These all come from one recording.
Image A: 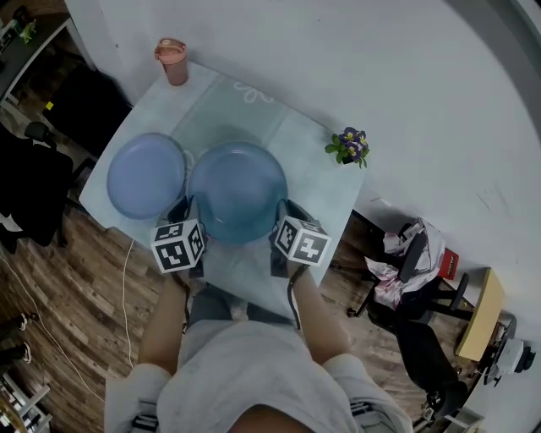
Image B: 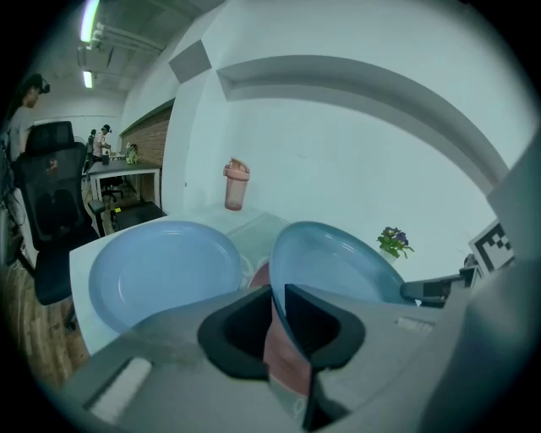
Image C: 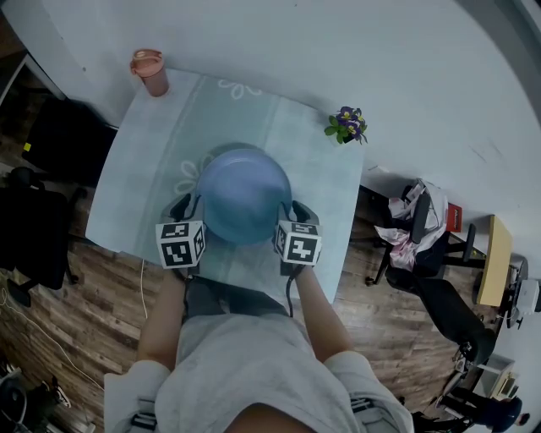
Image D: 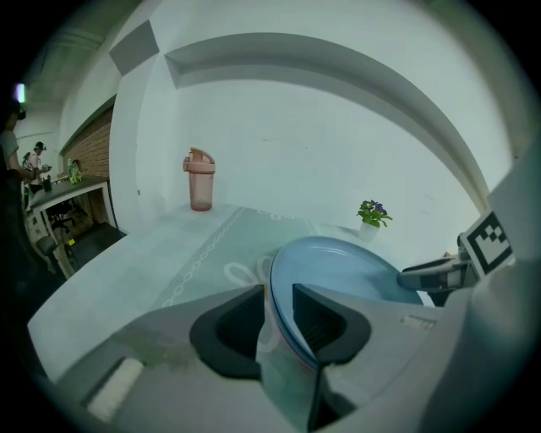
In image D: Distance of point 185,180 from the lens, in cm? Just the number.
58.5
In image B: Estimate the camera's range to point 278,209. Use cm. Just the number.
65.9
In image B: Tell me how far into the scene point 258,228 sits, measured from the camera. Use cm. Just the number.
39.7
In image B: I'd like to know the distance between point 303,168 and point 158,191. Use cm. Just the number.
153.2
